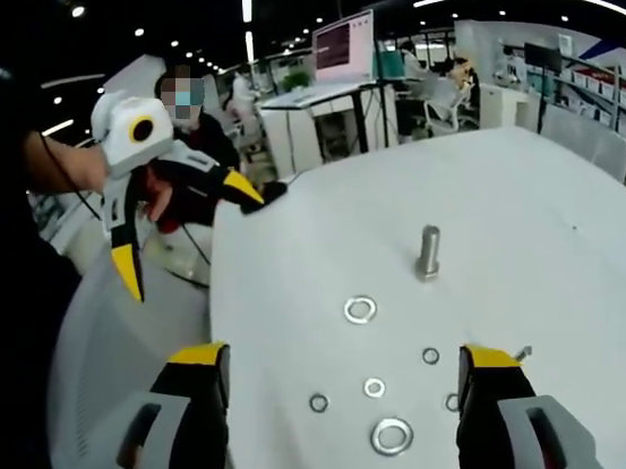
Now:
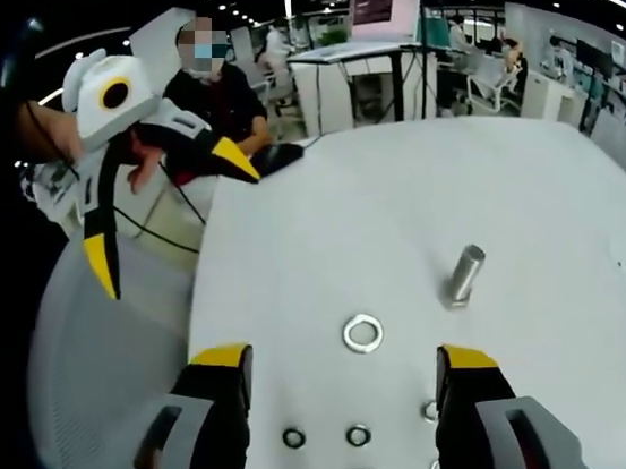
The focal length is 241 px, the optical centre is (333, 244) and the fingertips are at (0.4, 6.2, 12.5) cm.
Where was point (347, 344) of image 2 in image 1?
[348, 319]
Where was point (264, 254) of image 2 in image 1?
[270, 264]
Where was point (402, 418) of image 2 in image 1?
[408, 368]
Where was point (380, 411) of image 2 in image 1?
[388, 365]
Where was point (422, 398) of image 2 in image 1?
[421, 348]
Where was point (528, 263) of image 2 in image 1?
[487, 239]
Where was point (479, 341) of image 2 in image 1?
[455, 305]
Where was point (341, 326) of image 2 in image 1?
[341, 306]
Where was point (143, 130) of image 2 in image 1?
[159, 167]
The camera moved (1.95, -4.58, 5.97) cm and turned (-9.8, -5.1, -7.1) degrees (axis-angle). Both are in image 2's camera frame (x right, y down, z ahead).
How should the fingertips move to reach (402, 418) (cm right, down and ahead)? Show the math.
In image 1: (408, 368)
Lens distortion: too large to triangulate
Estimated depth: about 14.3 cm
Right of the camera: about 5.2 cm
Down from the camera: about 13.3 cm
Offset = (right, down, depth) - fingertips = (5.2, 13.3, 14.3) - (0.4, 6.2, 12.5) = (4.8, 7.1, 1.8) cm
Between the fingers? no
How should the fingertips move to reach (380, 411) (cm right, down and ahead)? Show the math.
In image 1: (388, 365)
Lens distortion: too large to triangulate
Estimated depth: about 15.0 cm
Right of the camera: about 3.6 cm
Down from the camera: about 12.8 cm
Offset = (right, down, depth) - fingertips = (3.6, 12.8, 15.0) - (0.4, 6.2, 12.5) = (3.2, 6.6, 2.5) cm
Between the fingers? no
